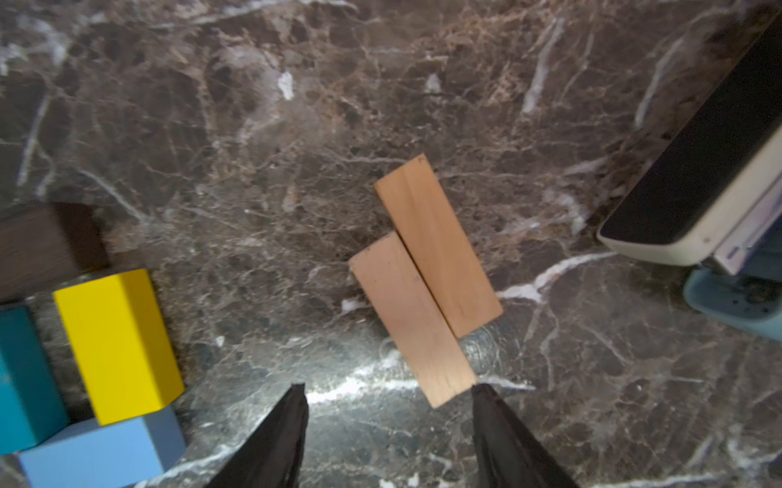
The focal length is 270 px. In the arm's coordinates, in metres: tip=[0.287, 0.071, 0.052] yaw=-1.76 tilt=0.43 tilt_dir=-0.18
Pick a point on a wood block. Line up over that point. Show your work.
Wood block: at (384, 268)
Going straight down, the gripper lands at: (390, 350)
Offset right in the image ≈ -0.003 m
Offset up in the image ≈ 0.040 m
Image right, in the arm's axes = (cos(yaw), sin(yaw)) = (cos(-1.76), sin(-1.76)) = (-0.188, -0.982)
Image up, in the arm's axes = (-sin(yaw), cos(yaw)) = (0.982, -0.188)
Move = offset right · image right + offset up · image up = -0.003 · (-0.188, -0.982) + 0.040 · (0.982, -0.188) = (0.040, -0.005) m
Target = tip + move = (0.287, 0.071) + (0.040, -0.005) = (0.327, 0.066) m
Distance to move = √(0.040² + (-0.005)²) = 0.040 m
Lined up before the move (within 0.02 m)? 0.040 ≥ 0.02, so no
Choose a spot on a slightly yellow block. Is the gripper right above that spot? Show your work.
Slightly yellow block: at (110, 310)
Going straight down, the gripper lands at: (390, 350)
Offset right in the image ≈ -0.121 m
Offset up in the image ≈ 0.024 m
Image right, in the arm's axes = (cos(yaw), sin(yaw)) = (cos(-1.76), sin(-1.76)) = (-0.188, -0.982)
Image up, in the arm's axes = (-sin(yaw), cos(yaw)) = (0.982, -0.188)
Move = offset right · image right + offset up · image up = -0.121 · (-0.188, -0.982) + 0.024 · (0.982, -0.188) = (0.046, 0.114) m
Target = tip + move = (0.287, 0.071) + (0.046, 0.114) = (0.333, 0.185) m
Distance to move = √(0.046² + 0.114²) = 0.123 m
Lined up (within 0.02 m)? 0.123 ≥ 0.02, so no
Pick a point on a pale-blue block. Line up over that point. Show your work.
Pale-blue block: at (118, 454)
Going straight down, the gripper lands at: (390, 350)
Offset right in the image ≈ -0.124 m
Offset up in the image ≈ -0.040 m
Image right, in the arm's axes = (cos(yaw), sin(yaw)) = (cos(-1.76), sin(-1.76)) = (-0.188, -0.982)
Image up, in the arm's axes = (-sin(yaw), cos(yaw)) = (0.982, -0.188)
Move = offset right · image right + offset up · image up = -0.124 · (-0.188, -0.982) + (-0.040) · (0.982, -0.188) = (-0.016, 0.129) m
Target = tip + move = (0.287, 0.071) + (-0.016, 0.129) = (0.271, 0.200) m
Distance to move = √((-0.016)² + 0.129²) = 0.130 m
Lined up before the move (within 0.02 m)? 0.130 ≥ 0.02, so no
